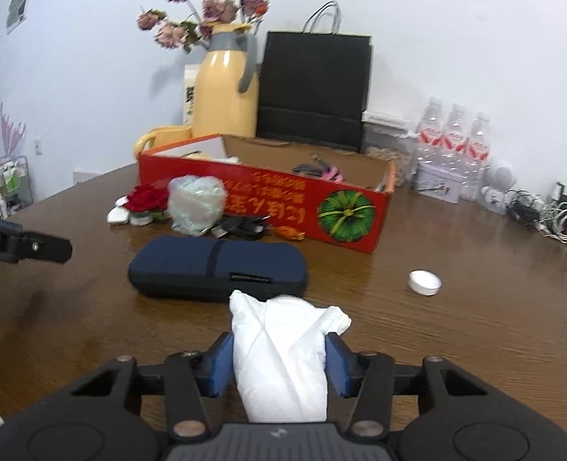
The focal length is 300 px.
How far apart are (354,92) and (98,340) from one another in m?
0.634

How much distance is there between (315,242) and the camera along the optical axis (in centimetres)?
33.4

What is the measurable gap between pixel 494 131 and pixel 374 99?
323 millimetres

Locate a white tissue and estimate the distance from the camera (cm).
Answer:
(283,357), 12.3 cm

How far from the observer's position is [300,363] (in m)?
0.121

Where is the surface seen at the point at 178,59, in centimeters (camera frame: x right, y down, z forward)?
(-33.0, -55.9, 82.4)

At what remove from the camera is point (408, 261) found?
31.7 centimetres

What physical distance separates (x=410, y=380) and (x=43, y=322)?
0.807 feet

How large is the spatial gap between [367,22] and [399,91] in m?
0.202

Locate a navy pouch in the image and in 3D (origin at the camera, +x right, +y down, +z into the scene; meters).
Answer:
[218, 269], at (-0.047, 0.027, 0.213)

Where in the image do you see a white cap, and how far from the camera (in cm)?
(425, 282), 26.1 cm

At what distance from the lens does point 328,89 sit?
0.622 metres

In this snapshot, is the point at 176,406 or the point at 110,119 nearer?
the point at 176,406

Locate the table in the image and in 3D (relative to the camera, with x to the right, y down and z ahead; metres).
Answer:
[463,340], at (0.148, 0.085, 0.204)

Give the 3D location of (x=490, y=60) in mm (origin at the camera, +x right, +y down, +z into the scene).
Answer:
(512, -447, 539)

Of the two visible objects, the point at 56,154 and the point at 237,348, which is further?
the point at 56,154

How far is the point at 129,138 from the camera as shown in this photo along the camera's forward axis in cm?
99.2

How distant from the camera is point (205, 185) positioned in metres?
0.307

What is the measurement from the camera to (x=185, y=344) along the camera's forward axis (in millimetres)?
180

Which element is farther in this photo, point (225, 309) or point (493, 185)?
point (493, 185)

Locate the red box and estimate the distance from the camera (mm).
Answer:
(263, 202), 339 mm

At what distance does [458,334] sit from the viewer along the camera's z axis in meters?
0.211
